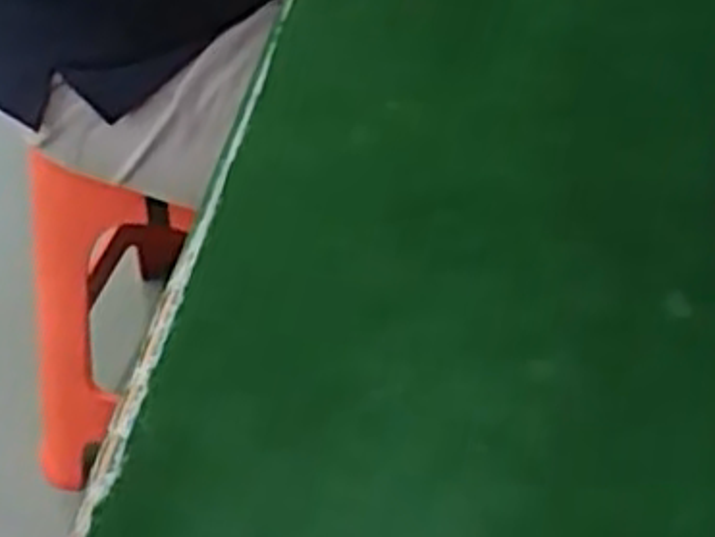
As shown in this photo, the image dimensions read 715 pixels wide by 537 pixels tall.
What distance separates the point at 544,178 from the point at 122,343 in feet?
3.628

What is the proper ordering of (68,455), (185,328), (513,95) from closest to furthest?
(185,328)
(513,95)
(68,455)

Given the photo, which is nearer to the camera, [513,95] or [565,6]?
[513,95]

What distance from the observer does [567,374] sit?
1.408ft

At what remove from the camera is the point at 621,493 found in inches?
15.42

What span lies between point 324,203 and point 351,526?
167mm

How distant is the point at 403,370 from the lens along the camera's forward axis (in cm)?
42.8

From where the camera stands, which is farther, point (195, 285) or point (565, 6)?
point (565, 6)

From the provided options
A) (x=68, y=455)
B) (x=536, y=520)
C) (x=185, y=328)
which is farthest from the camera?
(x=68, y=455)

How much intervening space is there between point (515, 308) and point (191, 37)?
47.6 centimetres

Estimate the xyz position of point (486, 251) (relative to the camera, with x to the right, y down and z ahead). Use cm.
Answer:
(5.4, -0.7, 48.1)

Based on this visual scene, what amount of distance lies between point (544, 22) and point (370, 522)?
32.5 centimetres

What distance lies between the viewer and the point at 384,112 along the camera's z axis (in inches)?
21.89

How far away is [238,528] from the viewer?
377mm

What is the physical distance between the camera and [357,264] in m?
0.475

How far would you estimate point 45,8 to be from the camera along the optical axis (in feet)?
2.774

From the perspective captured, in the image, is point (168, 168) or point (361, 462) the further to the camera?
point (168, 168)

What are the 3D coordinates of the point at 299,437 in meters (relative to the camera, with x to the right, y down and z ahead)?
(-0.020, 0.058, 0.403)

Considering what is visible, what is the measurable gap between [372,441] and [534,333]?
79 mm

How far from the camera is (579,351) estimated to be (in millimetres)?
437

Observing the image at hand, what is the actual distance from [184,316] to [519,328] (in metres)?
0.128

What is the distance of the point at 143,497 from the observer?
388mm

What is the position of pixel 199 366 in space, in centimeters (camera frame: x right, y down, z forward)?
(-5.7, 3.6, 42.7)
